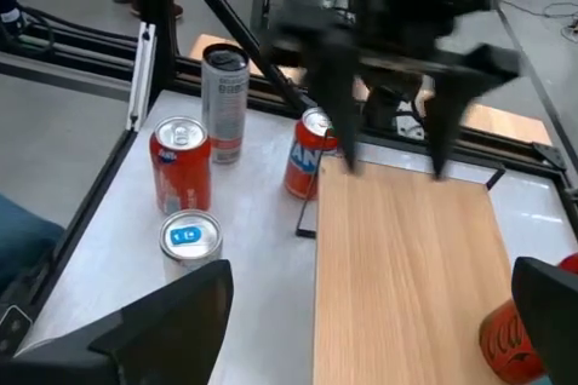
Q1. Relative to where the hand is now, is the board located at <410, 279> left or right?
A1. Right, as far as I can tell.

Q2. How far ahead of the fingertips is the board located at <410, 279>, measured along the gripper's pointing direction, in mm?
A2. 212 mm or so.

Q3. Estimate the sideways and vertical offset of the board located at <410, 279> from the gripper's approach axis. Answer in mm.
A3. It's 55 mm to the right and 118 mm down.

